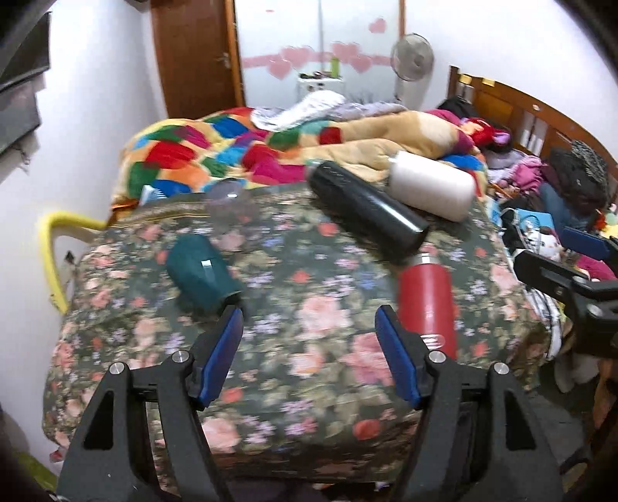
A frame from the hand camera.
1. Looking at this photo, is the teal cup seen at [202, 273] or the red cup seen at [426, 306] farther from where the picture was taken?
The teal cup
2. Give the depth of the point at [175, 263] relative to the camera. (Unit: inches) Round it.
9 inches
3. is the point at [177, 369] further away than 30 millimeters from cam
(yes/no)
Yes
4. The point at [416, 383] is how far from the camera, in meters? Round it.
0.06 meters
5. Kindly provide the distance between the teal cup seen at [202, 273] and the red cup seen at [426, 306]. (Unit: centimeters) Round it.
22 centimeters
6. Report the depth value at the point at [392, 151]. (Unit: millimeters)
624 millimeters
